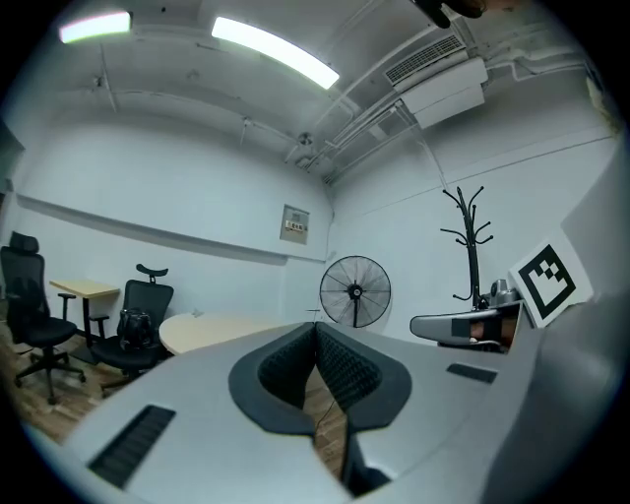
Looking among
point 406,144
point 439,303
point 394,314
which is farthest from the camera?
point 406,144

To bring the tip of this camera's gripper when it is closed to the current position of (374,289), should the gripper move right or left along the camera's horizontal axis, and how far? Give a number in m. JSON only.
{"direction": "right", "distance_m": 0.643}

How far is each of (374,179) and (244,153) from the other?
2231 mm

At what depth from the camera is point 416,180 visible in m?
1.708

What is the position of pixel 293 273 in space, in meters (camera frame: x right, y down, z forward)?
(-0.376, 0.386, 2.386)

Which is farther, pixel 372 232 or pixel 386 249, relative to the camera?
pixel 372 232

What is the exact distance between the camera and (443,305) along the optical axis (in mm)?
1211

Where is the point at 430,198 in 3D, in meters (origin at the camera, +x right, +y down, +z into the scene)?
(1.392, -0.627, 1.537)

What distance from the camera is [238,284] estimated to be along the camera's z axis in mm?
1928

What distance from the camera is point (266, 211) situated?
7.287ft

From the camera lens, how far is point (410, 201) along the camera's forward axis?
1.747 metres

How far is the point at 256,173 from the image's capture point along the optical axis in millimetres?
2205

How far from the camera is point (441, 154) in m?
1.442

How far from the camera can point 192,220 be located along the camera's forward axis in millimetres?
1587

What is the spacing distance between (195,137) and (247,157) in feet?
3.064

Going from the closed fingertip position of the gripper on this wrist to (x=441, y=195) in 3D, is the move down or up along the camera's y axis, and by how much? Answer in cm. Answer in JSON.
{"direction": "up", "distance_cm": 69.5}

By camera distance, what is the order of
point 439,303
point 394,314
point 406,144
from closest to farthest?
point 439,303, point 394,314, point 406,144

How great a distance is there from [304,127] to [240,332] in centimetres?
290.8

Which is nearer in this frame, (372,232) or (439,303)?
(439,303)

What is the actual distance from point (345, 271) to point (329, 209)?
5.357ft

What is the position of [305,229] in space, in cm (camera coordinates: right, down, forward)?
(-20.0, -34.1, 259.7)

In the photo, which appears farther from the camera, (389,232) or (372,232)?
(372,232)

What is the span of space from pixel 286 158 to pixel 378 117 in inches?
66.70

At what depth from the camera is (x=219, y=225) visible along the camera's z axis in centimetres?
178.4

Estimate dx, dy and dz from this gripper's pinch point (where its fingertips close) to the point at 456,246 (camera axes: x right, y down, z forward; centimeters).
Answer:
(143.5, -8.1, 112.1)

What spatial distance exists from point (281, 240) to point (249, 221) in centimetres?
54.9

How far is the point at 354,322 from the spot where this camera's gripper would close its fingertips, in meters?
1.770
